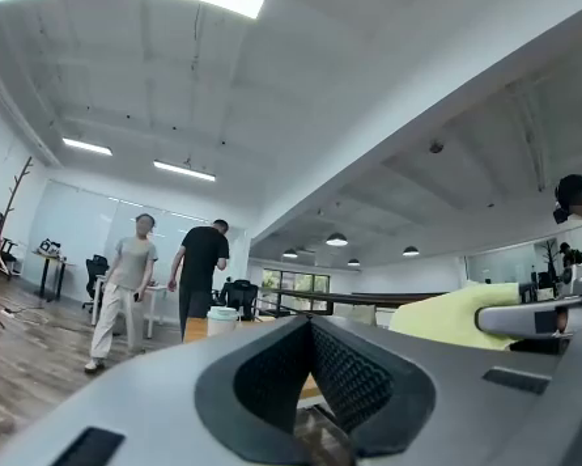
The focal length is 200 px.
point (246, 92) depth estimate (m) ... 2.67
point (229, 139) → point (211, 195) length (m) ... 1.55
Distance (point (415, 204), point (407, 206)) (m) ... 0.25
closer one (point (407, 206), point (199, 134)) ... point (199, 134)
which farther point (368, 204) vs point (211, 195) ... point (368, 204)
